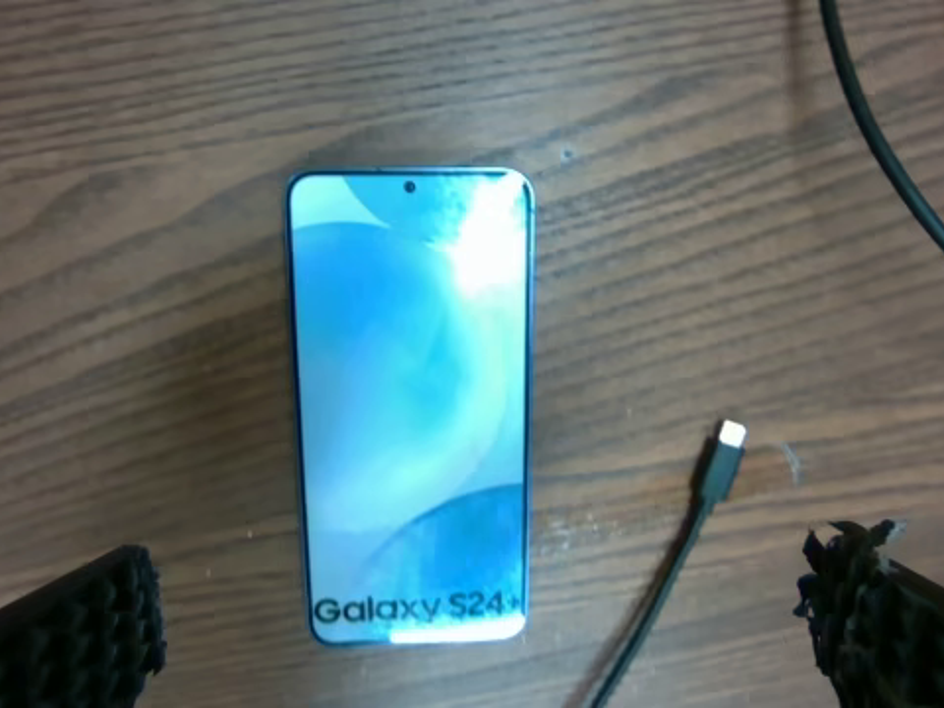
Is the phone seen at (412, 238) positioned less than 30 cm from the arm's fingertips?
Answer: yes
